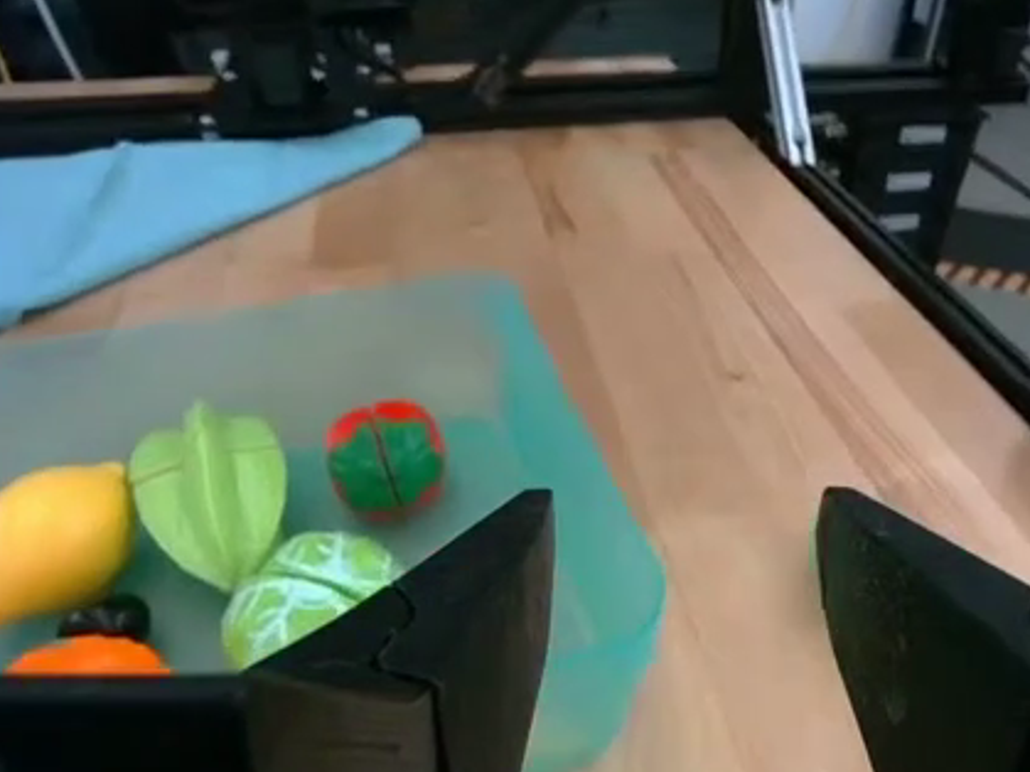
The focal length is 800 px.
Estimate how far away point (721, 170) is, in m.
0.588
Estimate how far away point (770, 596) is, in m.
0.280
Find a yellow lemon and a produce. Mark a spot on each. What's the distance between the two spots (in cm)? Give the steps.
Yellow lemon: pixel (47, 551), depth ≈ 24.7 cm
Produce: pixel (205, 465), depth ≈ 26.8 cm
Offset across the image ≈ 4.7 cm
Depth offset = 26.8 − 24.7 = 2.1 cm
Straight-line distance = √(offset across the image² + depth offset²) = √(4.7² + 2.1²) = 5.1 cm
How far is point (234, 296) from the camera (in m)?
0.428
